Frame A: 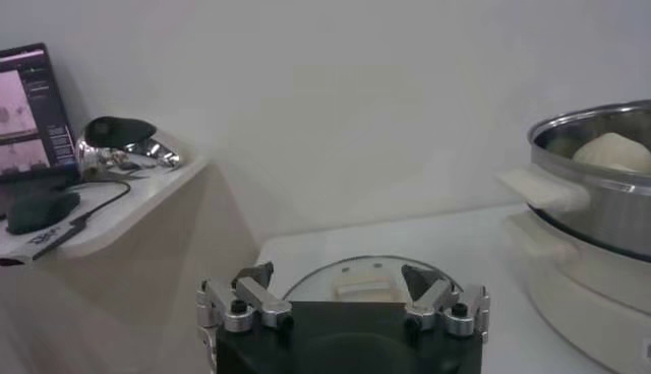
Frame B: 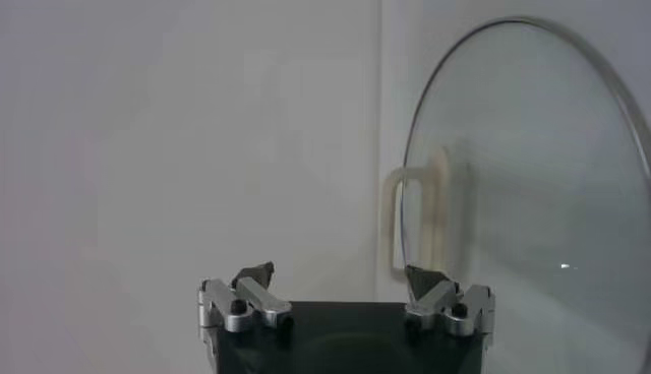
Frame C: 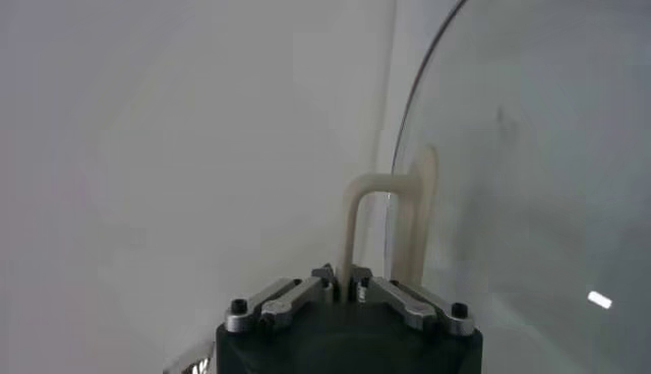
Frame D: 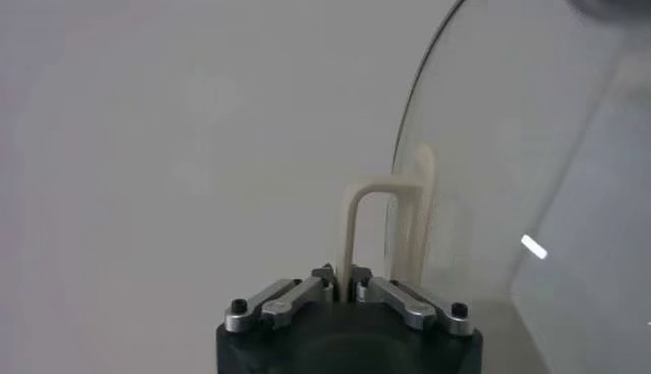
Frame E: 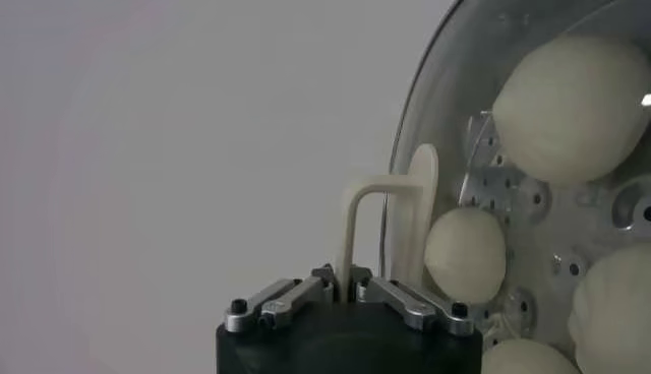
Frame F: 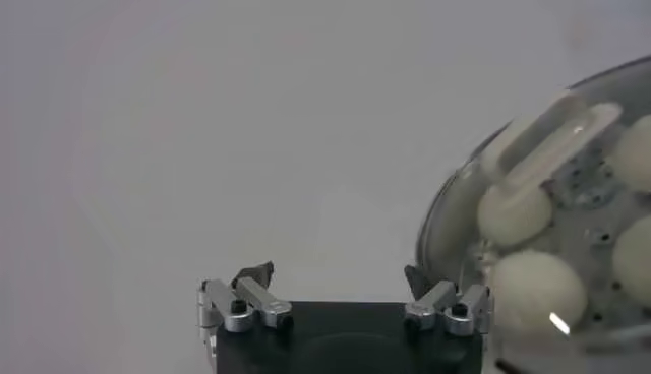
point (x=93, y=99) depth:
0.507 m
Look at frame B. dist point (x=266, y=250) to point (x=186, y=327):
0.182 m
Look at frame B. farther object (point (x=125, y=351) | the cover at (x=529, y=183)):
point (x=125, y=351)
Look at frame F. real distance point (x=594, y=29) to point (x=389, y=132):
0.382 m
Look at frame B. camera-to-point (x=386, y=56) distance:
0.447 m
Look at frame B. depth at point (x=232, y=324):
0.144 m
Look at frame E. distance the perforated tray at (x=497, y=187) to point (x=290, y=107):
0.289 m
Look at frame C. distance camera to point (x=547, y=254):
0.155 m
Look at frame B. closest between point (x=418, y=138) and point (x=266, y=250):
point (x=418, y=138)
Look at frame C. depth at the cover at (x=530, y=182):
0.169 m
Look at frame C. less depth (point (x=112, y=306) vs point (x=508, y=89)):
point (x=508, y=89)
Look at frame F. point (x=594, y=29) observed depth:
0.555 m
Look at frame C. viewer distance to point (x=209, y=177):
0.462 m
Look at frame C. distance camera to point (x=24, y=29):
0.389 m
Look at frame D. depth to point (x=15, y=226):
0.659 m
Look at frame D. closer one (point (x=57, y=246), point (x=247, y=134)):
point (x=247, y=134)
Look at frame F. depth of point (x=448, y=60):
0.543 m
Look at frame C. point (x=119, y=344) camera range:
0.549 m
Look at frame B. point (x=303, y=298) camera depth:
0.537 m
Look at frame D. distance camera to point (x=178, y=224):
0.636 m
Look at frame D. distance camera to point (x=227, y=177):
0.583 m
